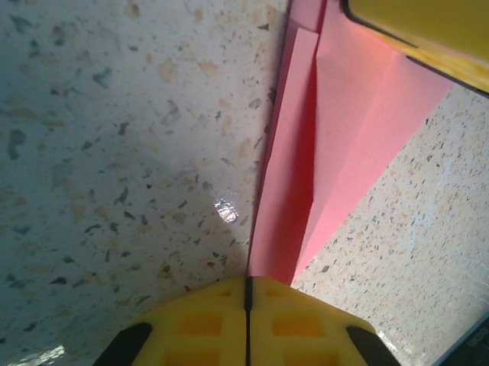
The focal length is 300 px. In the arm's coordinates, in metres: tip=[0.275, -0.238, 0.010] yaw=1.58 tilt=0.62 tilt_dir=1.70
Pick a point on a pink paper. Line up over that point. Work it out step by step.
Pink paper: pixel (336, 137)
Going straight down, the gripper lands at: (245, 288)
Gap right in the image ≈ 0.032 m
Gap up in the image ≈ 0.045 m
Image right, in the arm's axes = (cos(yaw), sin(yaw)) = (cos(1.58), sin(1.58)) = (-0.009, 1.000)
Image up, in the arm's axes = (-sin(yaw), cos(yaw)) = (-1.000, -0.009)
Move = gap right * image right + gap up * image up = 0.032 * (-0.009, 1.000) + 0.045 * (-1.000, -0.009) = (-0.045, 0.032) m
Target = tip + move = (0.275, -0.238) + (-0.045, 0.032) = (0.230, -0.206) m
Length of the move = sqrt((-0.045)^2 + 0.032^2) = 0.055 m
Lined up before the move (within 0.02 m)? 0.055 >= 0.02, so no
